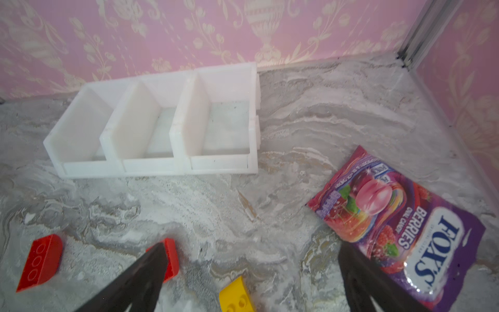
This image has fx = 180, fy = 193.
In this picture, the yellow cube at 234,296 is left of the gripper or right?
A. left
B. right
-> A
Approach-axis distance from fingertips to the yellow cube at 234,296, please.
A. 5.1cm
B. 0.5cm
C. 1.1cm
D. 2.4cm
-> A
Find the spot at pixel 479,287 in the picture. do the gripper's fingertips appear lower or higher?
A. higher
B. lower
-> A
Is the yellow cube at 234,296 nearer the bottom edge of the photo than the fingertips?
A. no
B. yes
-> B
